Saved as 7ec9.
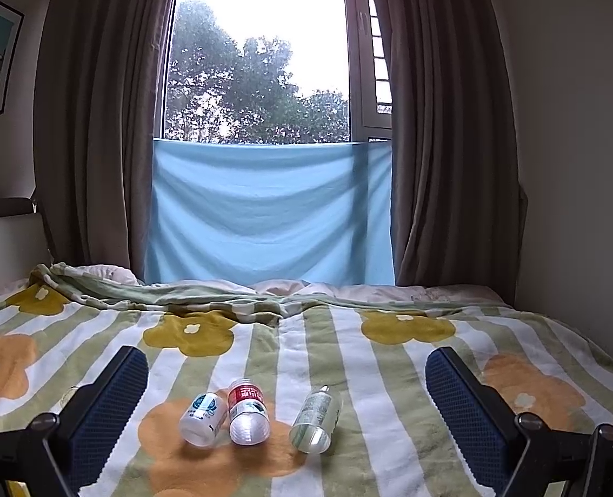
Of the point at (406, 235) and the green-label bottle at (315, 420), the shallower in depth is the green-label bottle at (315, 420).
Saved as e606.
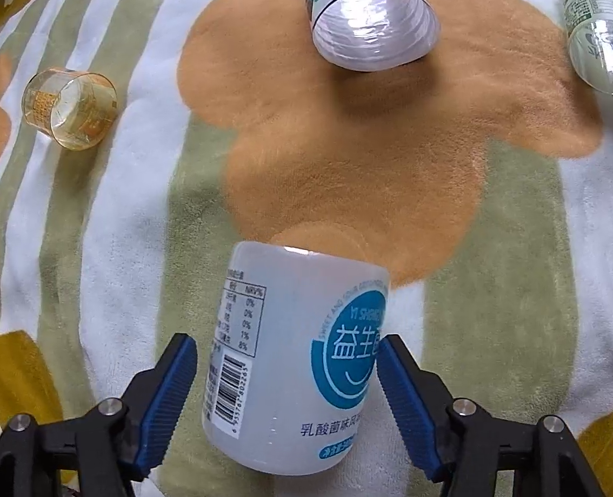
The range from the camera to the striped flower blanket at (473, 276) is 13.1 centimeters.
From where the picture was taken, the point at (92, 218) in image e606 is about 18.9 centimeters away.
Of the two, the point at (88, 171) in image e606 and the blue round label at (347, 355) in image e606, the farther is the point at (88, 171) in image e606.
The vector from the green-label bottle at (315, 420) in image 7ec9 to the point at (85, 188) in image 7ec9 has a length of 122.2 centimeters.
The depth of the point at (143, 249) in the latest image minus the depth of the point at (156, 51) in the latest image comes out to -3.5 centimeters.
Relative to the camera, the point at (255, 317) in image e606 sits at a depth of 9.5 centimeters.
